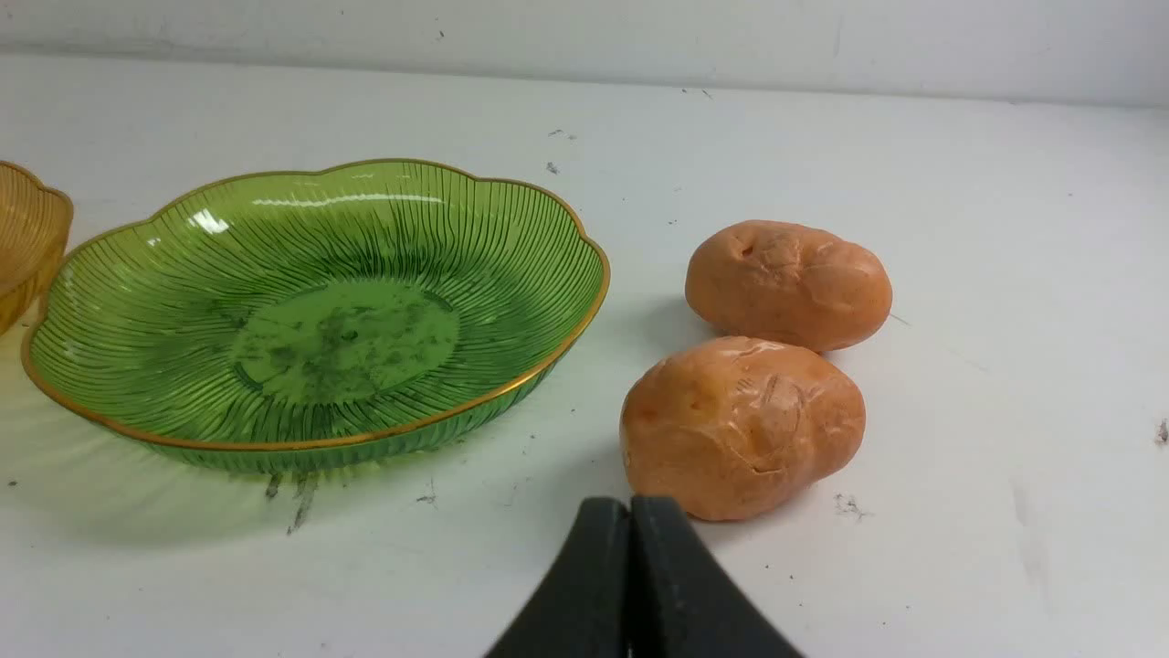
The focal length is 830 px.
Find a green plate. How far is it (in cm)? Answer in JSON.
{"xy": [298, 327], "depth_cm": 40.9}
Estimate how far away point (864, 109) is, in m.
0.702
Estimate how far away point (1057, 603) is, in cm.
28.7
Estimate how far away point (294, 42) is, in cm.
74.7
